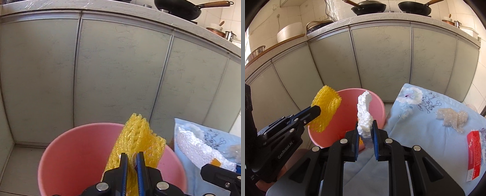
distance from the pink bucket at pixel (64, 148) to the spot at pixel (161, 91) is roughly 58.6 centimetres
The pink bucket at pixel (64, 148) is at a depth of 24.7 centimetres.
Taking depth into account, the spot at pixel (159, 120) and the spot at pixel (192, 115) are 22.0 centimetres apart.
